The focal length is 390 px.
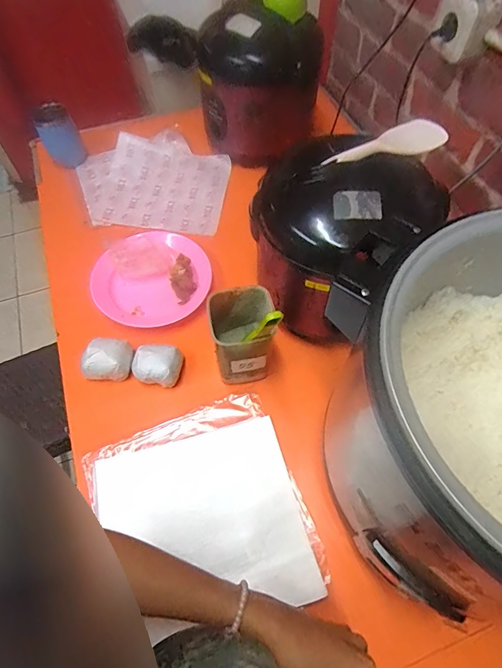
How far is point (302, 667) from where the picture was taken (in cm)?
33.3

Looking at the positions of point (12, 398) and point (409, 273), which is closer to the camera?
point (409, 273)

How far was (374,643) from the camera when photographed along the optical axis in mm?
496

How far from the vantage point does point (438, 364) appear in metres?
0.486

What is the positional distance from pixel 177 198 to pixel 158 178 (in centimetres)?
7.8

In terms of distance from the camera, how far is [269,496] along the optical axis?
567mm

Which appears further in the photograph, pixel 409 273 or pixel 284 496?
pixel 284 496

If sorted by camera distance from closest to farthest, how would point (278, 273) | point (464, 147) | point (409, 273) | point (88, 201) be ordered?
point (409, 273)
point (278, 273)
point (464, 147)
point (88, 201)

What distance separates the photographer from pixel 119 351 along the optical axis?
2.081ft

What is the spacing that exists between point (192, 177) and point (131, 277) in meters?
0.331

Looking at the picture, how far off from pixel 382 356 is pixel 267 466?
341 mm

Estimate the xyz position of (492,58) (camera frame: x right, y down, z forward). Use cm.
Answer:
(39.2, -44.7, 63.1)

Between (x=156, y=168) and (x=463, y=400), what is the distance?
82.4cm

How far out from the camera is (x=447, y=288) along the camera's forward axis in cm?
46.2

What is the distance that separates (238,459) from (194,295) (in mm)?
315

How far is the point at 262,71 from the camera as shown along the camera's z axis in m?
0.821

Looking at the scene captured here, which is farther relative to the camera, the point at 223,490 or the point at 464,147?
the point at 464,147

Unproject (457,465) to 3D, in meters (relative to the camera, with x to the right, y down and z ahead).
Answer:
(0.204, 0.131, 0.387)

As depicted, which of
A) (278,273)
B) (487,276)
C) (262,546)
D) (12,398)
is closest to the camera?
(487,276)

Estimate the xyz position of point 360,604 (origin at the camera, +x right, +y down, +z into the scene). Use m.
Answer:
(0.147, 0.364, 0.525)

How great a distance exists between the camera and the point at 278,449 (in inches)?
23.69

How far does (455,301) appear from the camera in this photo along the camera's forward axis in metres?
0.472

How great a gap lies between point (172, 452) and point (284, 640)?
12.15 inches
